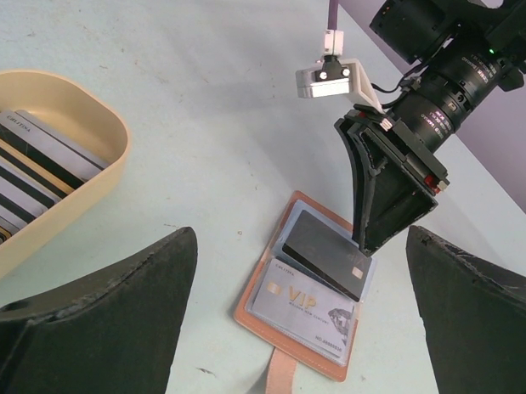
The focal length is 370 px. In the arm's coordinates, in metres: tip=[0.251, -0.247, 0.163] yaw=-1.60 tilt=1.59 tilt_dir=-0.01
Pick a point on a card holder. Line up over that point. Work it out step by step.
Card holder: pixel (281, 339)
Spot straight below the gripper: (193, 346)
Gap right in the picture ~ 0.064 m
Gap up in the picture ~ 0.014 m
Picture right, in the arm's axes = (cos(yaw), sin(yaw)) = (cos(-1.60), sin(-1.60)) = (-0.029, -1.000)
Picture up, in the arm's axes = (-sin(yaw), cos(yaw)) = (1.000, -0.029)
Move = gap right * picture right + gap up * picture up = 0.064 * (-0.029, -1.000) + 0.014 * (1.000, -0.029) = (0.012, -0.064) m
Target = tip + move = (0.251, -0.247) + (0.012, -0.064) = (0.263, -0.311) m
Length of the move = sqrt(0.012**2 + (-0.064)**2) = 0.065 m
Lined up before moving (within 0.02 m)? 0.065 >= 0.02, so no
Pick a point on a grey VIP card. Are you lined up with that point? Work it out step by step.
Grey VIP card: pixel (307, 309)
Spot straight below the gripper: (193, 346)
Gap right in the picture ~ 0.085 m
Gap up in the picture ~ 0.041 m
Picture right, in the arm's axes = (cos(yaw), sin(yaw)) = (cos(-1.60), sin(-1.60)) = (-0.029, -1.000)
Picture up, in the arm's axes = (-sin(yaw), cos(yaw)) = (1.000, -0.029)
Move = gap right * picture right + gap up * picture up = 0.085 * (-0.029, -1.000) + 0.041 * (1.000, -0.029) = (0.039, -0.086) m
Target = tip + move = (0.251, -0.247) + (0.039, -0.086) = (0.290, -0.333) m
Length of the move = sqrt(0.039**2 + (-0.086)**2) = 0.094 m
Lined up (within 0.02 m)? 0.094 >= 0.02, so no
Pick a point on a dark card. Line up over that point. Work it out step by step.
Dark card: pixel (322, 250)
Spot straight below the gripper: (193, 346)
Gap right in the picture ~ 0.098 m
Gap up in the picture ~ 0.100 m
Picture right, in the arm's axes = (cos(yaw), sin(yaw)) = (cos(-1.60), sin(-1.60)) = (-0.029, -1.000)
Picture up, in the arm's axes = (-sin(yaw), cos(yaw)) = (1.000, -0.029)
Move = gap right * picture right + gap up * picture up = 0.098 * (-0.029, -1.000) + 0.100 * (1.000, -0.029) = (0.097, -0.101) m
Target = tip + move = (0.251, -0.247) + (0.097, -0.101) = (0.348, -0.348) m
Length of the move = sqrt(0.097**2 + (-0.101)**2) = 0.140 m
Lined up before moving (within 0.02 m)? 0.140 >= 0.02, so no
